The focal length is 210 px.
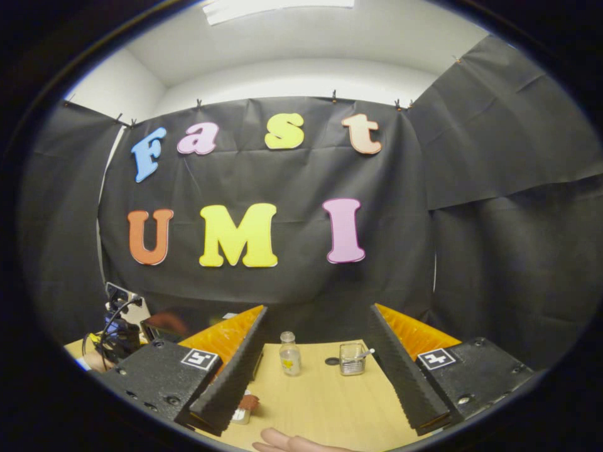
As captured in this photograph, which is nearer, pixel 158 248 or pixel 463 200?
pixel 463 200

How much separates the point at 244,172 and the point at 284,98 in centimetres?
54.6

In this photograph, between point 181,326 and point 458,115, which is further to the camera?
point 181,326

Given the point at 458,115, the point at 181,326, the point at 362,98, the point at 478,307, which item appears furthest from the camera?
the point at 362,98

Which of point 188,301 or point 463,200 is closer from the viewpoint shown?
point 463,200

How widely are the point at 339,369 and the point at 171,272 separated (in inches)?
32.36

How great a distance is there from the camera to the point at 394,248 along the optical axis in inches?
31.58

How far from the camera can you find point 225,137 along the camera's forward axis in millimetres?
853

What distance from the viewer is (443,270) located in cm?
68.4

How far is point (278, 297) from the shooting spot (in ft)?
2.525

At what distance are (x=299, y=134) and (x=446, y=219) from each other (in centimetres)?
79.2

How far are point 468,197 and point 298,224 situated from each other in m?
0.694

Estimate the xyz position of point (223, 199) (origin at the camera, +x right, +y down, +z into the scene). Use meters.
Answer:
(-0.336, -0.131, 0.817)

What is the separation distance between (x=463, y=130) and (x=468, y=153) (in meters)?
0.122

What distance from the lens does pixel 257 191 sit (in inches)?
32.58

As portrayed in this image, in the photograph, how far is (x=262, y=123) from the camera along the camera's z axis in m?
0.870

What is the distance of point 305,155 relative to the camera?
0.855 meters

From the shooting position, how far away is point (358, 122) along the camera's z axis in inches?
34.50

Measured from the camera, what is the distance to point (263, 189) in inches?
32.66

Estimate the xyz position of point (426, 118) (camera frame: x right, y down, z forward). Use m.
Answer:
(0.627, -0.635, 0.740)

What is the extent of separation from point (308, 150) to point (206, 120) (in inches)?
23.83

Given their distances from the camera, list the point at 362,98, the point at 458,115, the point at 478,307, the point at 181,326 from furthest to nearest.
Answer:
1. the point at 362,98
2. the point at 181,326
3. the point at 458,115
4. the point at 478,307

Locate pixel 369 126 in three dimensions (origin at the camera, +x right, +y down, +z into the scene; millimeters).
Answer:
(336, -584, 873)
